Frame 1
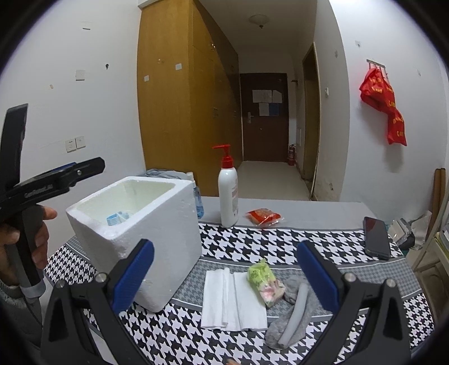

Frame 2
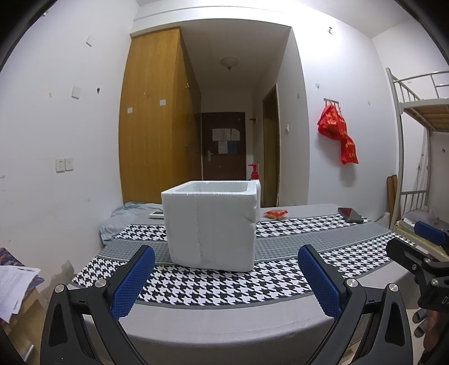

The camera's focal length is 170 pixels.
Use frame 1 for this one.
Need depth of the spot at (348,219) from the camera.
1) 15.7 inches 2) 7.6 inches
1
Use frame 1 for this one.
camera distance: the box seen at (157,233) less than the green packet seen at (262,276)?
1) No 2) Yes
2
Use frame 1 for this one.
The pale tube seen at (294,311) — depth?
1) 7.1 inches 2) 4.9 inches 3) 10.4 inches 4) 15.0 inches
1
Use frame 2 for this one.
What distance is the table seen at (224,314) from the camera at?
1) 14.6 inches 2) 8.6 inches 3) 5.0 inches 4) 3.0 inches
2
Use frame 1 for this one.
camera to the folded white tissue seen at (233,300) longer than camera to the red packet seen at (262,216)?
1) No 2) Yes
1
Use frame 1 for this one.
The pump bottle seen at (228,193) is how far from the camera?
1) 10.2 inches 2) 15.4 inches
2
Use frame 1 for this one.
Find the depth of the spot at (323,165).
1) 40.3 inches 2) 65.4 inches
2
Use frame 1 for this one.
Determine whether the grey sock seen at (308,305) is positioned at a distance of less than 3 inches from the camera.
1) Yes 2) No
2
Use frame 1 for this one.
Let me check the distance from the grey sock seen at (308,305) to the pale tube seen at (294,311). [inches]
0.9 inches
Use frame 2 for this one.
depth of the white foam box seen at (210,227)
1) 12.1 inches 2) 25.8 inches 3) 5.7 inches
1
